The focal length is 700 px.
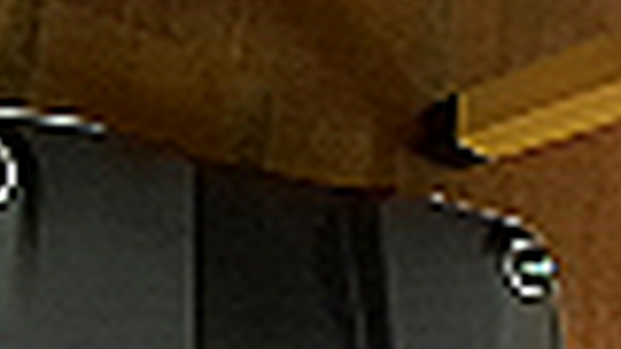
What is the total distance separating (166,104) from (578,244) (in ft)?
2.61

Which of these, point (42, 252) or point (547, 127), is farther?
point (547, 127)

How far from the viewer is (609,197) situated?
4.553 ft

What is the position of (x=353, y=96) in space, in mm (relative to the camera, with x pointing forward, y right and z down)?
(1082, 58, -114)

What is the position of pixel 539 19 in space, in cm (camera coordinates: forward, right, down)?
(136.2, 39.4, -27.2)

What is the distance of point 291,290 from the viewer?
0.62m

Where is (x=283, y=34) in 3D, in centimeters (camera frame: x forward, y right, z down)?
(103.0, -4.2, -19.9)

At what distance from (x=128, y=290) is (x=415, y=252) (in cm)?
28.8

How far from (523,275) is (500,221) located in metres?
0.06

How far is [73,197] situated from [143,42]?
43.2 cm

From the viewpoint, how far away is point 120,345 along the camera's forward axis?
484 millimetres

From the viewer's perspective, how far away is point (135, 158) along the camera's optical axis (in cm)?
53.9

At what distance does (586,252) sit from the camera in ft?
4.33

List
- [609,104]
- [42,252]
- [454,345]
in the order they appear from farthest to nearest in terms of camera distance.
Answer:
[609,104]
[454,345]
[42,252]

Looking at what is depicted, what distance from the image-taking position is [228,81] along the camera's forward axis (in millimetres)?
956

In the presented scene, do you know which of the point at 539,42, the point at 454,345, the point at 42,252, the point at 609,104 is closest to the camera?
the point at 42,252

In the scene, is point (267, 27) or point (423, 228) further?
point (267, 27)

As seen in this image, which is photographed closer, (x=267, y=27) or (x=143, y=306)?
(x=143, y=306)

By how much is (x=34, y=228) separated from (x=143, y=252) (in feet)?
0.27

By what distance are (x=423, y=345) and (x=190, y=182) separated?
259 mm

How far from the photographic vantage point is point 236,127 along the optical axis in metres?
0.95

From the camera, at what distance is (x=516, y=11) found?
4.364 ft

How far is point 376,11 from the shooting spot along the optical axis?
1145 millimetres
